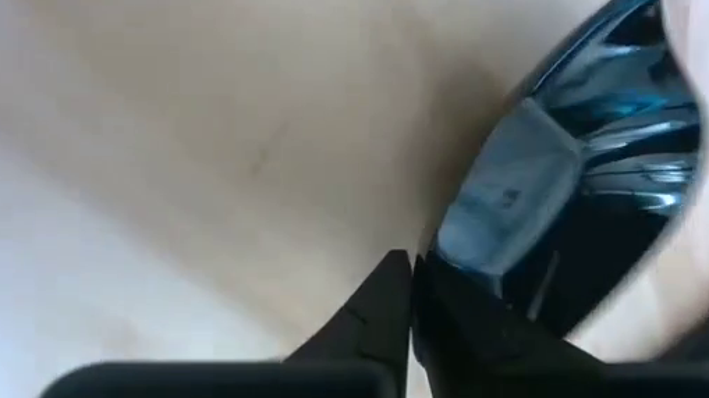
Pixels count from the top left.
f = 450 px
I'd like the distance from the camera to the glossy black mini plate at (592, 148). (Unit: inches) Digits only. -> 4.4
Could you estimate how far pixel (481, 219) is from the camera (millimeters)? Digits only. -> 110
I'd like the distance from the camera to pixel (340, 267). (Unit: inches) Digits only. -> 4.8
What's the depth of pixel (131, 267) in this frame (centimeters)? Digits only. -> 10.2
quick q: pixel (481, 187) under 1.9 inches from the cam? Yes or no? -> No
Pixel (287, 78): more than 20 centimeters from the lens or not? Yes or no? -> No
